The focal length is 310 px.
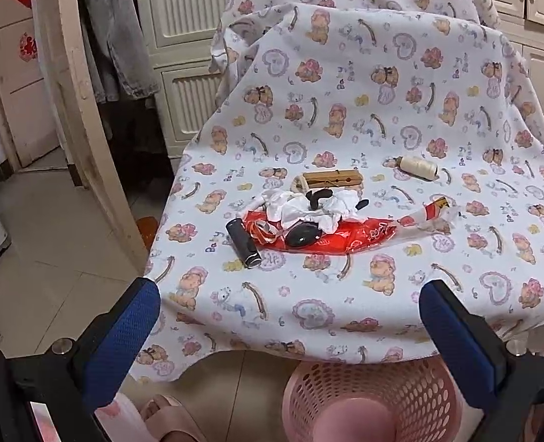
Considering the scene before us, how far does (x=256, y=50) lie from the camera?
1.124 feet

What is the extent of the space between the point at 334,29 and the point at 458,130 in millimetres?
227

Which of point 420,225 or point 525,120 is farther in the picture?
point 525,120

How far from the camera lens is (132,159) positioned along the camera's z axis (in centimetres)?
124.0

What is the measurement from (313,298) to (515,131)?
1.357 ft

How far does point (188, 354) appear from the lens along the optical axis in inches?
12.84

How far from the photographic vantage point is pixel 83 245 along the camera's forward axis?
0.975 metres

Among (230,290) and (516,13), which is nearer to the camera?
(230,290)

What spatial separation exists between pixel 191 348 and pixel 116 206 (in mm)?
414

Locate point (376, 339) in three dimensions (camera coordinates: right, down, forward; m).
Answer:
(0.094, 0.111, 0.257)

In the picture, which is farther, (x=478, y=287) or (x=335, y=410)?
(x=335, y=410)

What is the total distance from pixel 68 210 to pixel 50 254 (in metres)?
0.297

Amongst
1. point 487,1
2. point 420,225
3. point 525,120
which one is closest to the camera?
point 420,225

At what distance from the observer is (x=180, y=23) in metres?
0.557

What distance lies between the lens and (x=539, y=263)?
0.220 metres

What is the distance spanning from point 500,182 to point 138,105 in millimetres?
1190

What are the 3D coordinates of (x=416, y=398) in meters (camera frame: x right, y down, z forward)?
(0.238, 0.309, 0.417)

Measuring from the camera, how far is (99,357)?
0.069 m

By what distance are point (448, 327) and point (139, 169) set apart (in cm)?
137.9

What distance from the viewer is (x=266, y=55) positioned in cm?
33.9

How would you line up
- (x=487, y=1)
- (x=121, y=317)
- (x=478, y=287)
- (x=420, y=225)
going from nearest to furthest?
(x=121, y=317) → (x=478, y=287) → (x=420, y=225) → (x=487, y=1)

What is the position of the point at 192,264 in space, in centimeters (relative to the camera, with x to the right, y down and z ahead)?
(-7.5, 4.2, 28.2)

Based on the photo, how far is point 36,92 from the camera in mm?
1545
